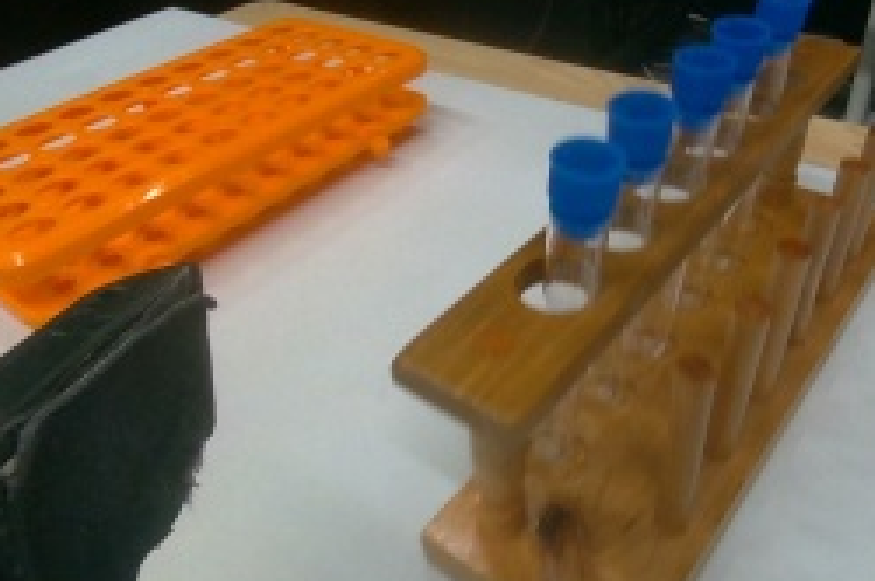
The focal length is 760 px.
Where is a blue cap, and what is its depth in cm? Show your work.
Position in the image: (586, 159)
Endpoints: (588, 138), (588, 236)
Span in the image = 236 - 138 = 98 px
True span ~ 2.2 cm
Depth = focal length * true span / span in the image = 760 * 2.2 / 98 = 17.1 cm
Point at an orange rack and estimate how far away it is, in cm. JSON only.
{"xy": [103, 190], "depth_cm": 31.9}
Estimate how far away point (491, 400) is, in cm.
16.2
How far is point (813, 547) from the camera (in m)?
0.222
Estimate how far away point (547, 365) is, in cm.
17.0
